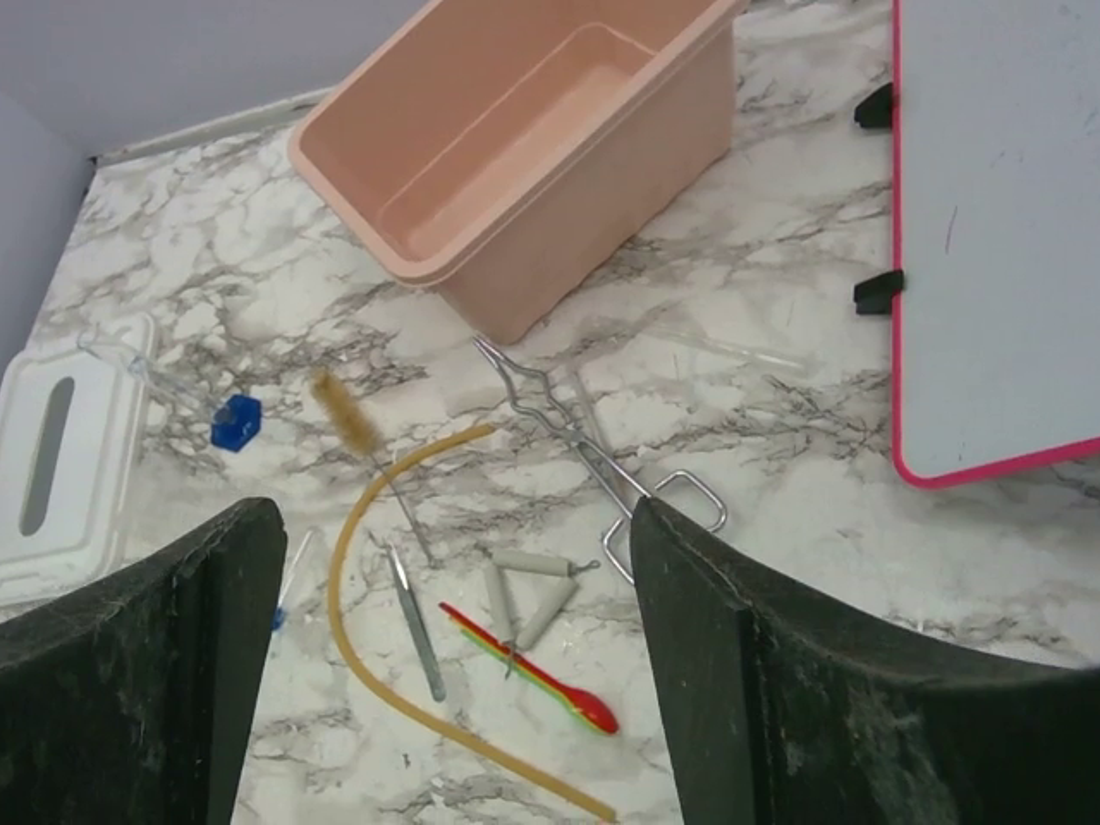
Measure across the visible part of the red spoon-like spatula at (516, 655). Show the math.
Real span ≈ 14.3 cm
Endpoints: (443, 602), (618, 730)
Span in pixels = √((618 - 443)² + (730 - 602)²) = 217 px
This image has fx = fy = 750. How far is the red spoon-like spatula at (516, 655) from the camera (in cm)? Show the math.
Depth = focal length · real span / span in pixels = 750 · 14.3 / 217 = 49.4 cm
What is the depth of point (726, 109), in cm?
52.8
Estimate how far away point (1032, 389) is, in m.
0.348
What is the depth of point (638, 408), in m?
0.521
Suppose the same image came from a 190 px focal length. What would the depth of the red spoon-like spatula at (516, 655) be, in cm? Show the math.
Depth = focal length · real span / span in pixels = 190 · 14.3 / 217 = 12.5 cm
